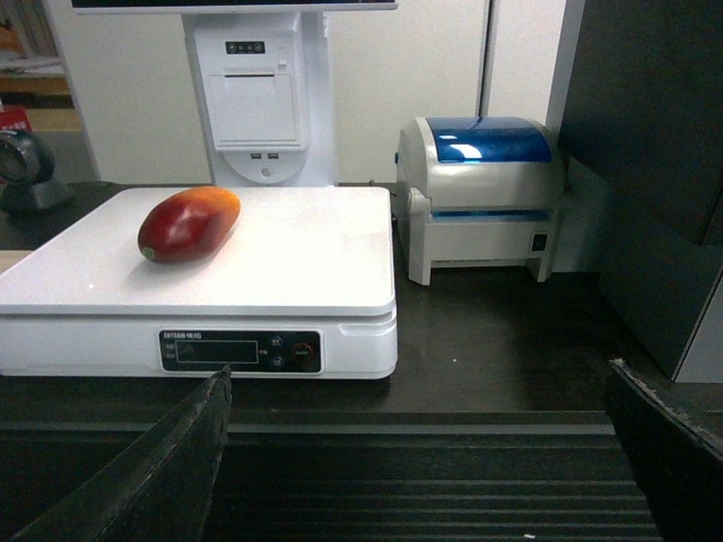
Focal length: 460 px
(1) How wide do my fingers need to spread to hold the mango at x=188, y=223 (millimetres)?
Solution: roughly 63 millimetres
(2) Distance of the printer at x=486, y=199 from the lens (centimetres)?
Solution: roughly 49.7 centimetres
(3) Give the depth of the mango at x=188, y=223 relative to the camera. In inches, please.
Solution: roughly 15.3 inches
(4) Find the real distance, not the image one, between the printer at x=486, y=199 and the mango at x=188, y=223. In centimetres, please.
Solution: roughly 30.5 centimetres
